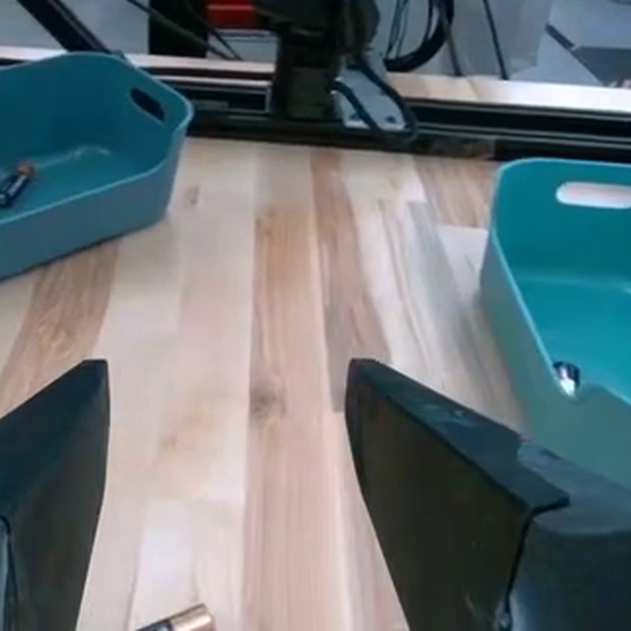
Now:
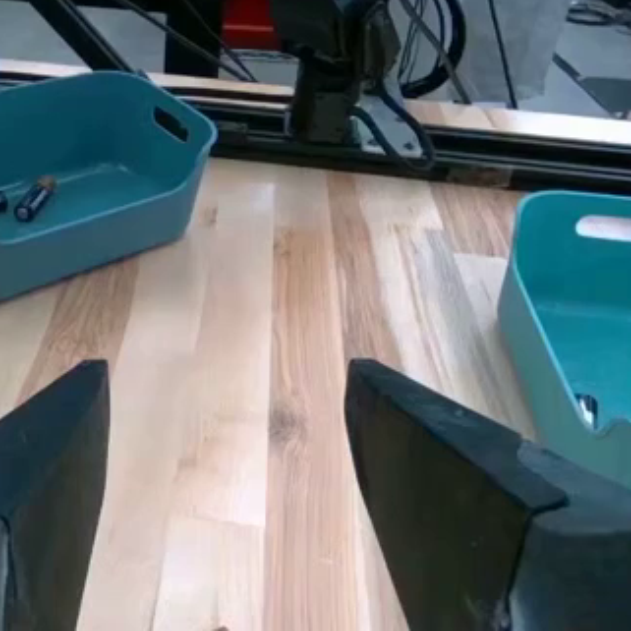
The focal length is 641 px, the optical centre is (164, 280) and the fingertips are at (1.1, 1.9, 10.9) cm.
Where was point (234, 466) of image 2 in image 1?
[214, 445]
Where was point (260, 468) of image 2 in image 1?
[240, 446]
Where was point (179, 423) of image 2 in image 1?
[160, 404]
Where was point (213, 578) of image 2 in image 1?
[192, 557]
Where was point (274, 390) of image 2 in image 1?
[254, 367]
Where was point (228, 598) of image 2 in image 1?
[207, 577]
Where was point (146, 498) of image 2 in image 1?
[125, 477]
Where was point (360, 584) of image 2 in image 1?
[340, 562]
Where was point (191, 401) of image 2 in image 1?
[172, 382]
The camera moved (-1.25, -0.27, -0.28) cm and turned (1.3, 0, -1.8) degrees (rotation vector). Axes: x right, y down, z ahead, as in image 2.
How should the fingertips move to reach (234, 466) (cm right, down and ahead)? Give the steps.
Same point in image 1: (214, 445)
Lens distortion: small
Corrected for the turn = (214, 445) rotated by (-1.3, 0, 1.8) degrees = (209, 462)
Parallax in x = 209 − 234 = -25 px
Pixels from centre = 209 − 164 = 45 px
Depth = (focal length × move right − pixels from centre × move ahead) ÷ parallax = (641 × (-1.25) − 45 × (-0.28)) ÷ (-25) = (-801.25 − (-12.6)) ÷ (-25) = -788.65 ÷ (-25) = 31.5 cm
Right of the camera = (x − centre x) × depth ÷ focal length = (234 − 164) × 31.5 ÷ 641 = 3.4 cm
Down from the camera = (y − centre y) × depth ÷ focal length = (466 − 280) × 31.5 ÷ 641 = 9.1 cm
From the fingertips = (right, down, depth) − fingertips = (3.4, 9.1, 31.5) − (1.1, 1.9, 10.9) = (2.3, 7.2, 20.6) cm
Would the fingertips close on that exact spot? no
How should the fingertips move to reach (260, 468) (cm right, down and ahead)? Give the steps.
Same point in image 1: (240, 446)
Lens distortion: small
Corrected for the turn = (240, 446) rotated by (-1.3, 0, 1.8) degrees = (235, 464)
Parallax in x = 235 − 260 = -25 px
Pixels from centre = 235 − 164 = 71 px
Depth = (focal length × move right − pixels from centre × move ahead) ÷ parallax = (641 × (-1.25) − 71 × (-0.28)) ÷ (-25) = (-801.25 − (-19.88)) ÷ (-25) = -781.37 ÷ (-25) = 31.3 cm
Right of the camera = (x − centre x) × depth ÷ focal length = (260 − 164) × 31.3 ÷ 641 = 4.7 cm
Down from the camera = (y − centre y) × depth ÷ focal length = (468 − 280) × 31.3 ÷ 641 = 9.2 cm
From the fingertips = (right, down, depth) − fingertips = (4.7, 9.2, 31.3) − (1.1, 1.9, 10.9) = (3.6, 7.3, 20.4) cm
Would the fingertips close on that exact spot? no
